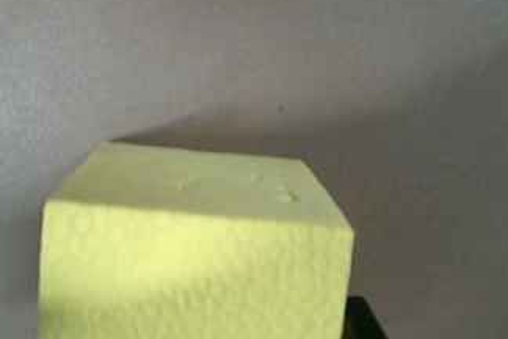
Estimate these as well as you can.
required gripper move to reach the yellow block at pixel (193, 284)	right: 1.1 cm; up: 3.0 cm; back: 4.4 cm
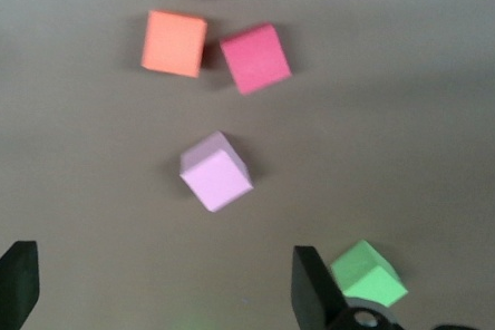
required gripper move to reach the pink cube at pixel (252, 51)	right: 7.5 cm; up: 9.2 cm; forward: 31.7 cm
